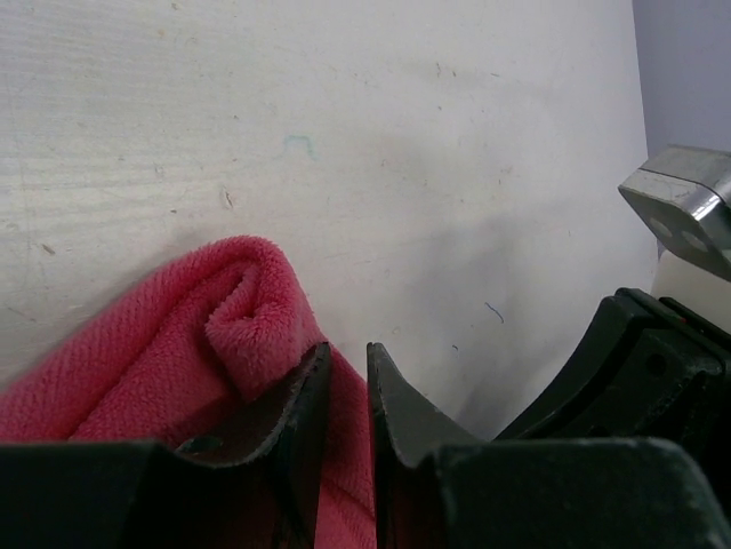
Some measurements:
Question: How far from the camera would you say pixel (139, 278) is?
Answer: 0.118 meters.

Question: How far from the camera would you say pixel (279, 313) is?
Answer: 0.121 meters.

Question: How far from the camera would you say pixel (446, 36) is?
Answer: 0.233 meters.

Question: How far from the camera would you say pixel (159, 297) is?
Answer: 0.116 meters.

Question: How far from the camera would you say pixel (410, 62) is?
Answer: 0.210 meters.

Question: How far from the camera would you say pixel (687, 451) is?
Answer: 0.143 meters.

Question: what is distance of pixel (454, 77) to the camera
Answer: 0.236 meters.

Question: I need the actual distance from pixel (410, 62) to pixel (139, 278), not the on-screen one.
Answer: 0.159 meters.

